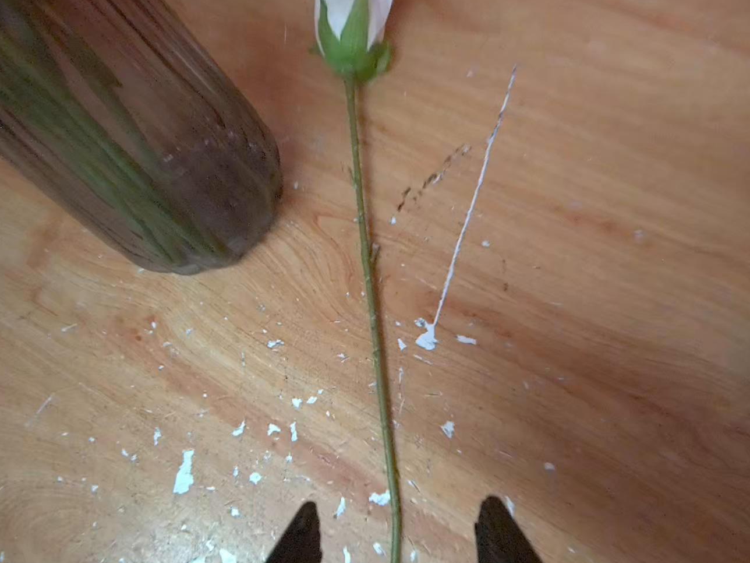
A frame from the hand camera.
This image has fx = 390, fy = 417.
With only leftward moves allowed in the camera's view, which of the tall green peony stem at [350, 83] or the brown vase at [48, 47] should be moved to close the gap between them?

The tall green peony stem.

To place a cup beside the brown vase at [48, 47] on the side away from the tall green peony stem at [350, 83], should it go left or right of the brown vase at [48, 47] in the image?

Left.

